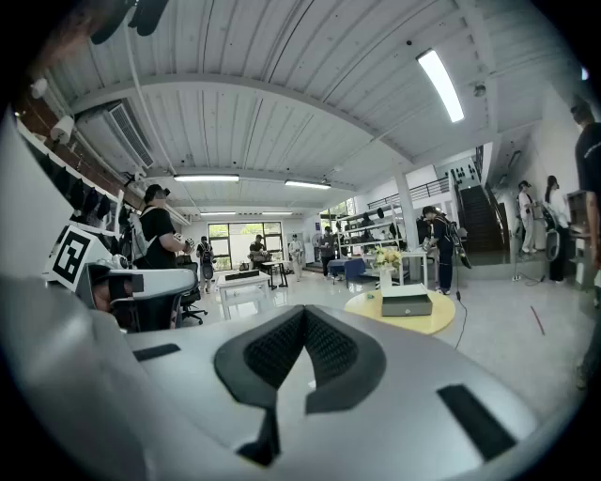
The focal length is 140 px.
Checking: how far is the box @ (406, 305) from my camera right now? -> around 0.52 m
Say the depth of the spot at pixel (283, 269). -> around 3.92 m
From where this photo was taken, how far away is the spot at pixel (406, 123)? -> around 1.63 m
